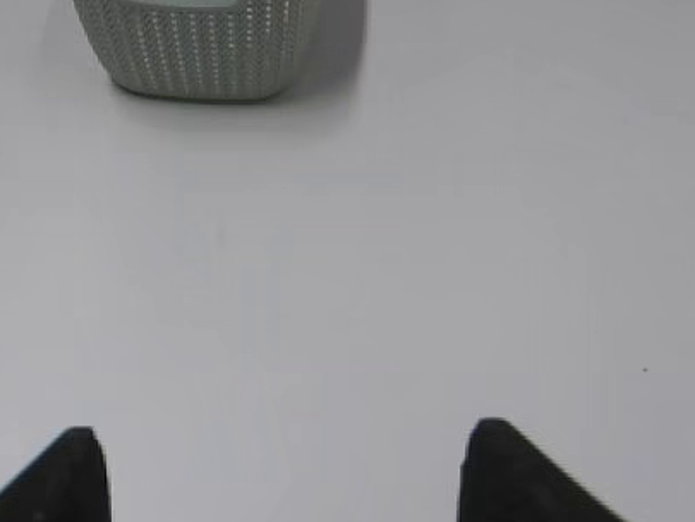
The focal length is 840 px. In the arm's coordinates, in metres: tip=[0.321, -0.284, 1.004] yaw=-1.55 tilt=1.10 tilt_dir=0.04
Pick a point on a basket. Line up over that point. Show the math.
Basket: pixel (193, 38)
Spot straight below the gripper: below the image
Error right in the image ≈ -0.052 m
Error up in the image ≈ 0.367 m
Image right, in the arm's axes = (cos(yaw), sin(yaw)) = (cos(-1.55), sin(-1.55)) = (0.021, -1.000)
Image up, in the arm's axes = (-sin(yaw), cos(yaw)) = (1.000, 0.021)
Move = error right × image right + error up × image up = -0.052 × (0.021, -1.000) + 0.367 × (1.000, 0.021) = (0.366, 0.060) m
Goal = tip + move = (0.321, -0.284) + (0.366, 0.060) = (0.687, -0.224) m
Distance to move = √(0.366² + 0.060²) = 0.371 m
Lined up already (within 0.02 m)? 0.371 ≥ 0.02, so no
